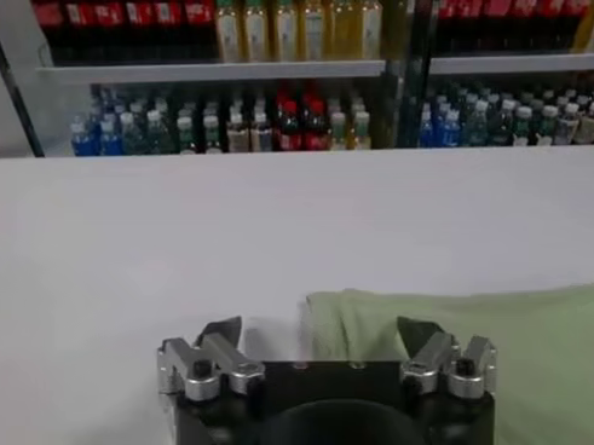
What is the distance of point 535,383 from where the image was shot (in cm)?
21.2

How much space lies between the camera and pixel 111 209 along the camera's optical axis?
13.38 inches

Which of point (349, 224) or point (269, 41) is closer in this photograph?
point (349, 224)

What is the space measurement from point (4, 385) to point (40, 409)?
29mm

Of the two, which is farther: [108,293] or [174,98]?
[174,98]

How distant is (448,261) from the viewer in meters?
0.288

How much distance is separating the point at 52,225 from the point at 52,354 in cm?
13.6

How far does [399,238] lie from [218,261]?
0.139 metres

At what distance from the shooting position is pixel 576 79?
51.16 inches

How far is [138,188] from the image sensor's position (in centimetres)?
36.9

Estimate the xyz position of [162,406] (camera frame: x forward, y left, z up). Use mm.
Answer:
(198, 67, -92)

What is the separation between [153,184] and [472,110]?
1051mm

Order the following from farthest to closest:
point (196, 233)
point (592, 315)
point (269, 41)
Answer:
point (269, 41) > point (196, 233) > point (592, 315)

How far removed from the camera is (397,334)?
9.30 inches

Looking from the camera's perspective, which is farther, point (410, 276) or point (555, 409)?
point (410, 276)

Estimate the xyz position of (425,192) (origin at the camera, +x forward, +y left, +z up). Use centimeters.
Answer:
(36.4, -11.7, 2.7)

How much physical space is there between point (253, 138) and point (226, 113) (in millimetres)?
139

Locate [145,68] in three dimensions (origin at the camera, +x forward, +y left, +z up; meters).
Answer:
(1.001, 0.379, 0.386)

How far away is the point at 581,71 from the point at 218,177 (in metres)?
1.427

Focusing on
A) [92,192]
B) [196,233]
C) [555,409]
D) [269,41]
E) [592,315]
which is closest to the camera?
[555,409]

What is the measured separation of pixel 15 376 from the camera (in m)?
0.213

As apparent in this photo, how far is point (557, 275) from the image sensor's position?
0.907ft

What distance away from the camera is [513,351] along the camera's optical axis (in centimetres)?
22.8
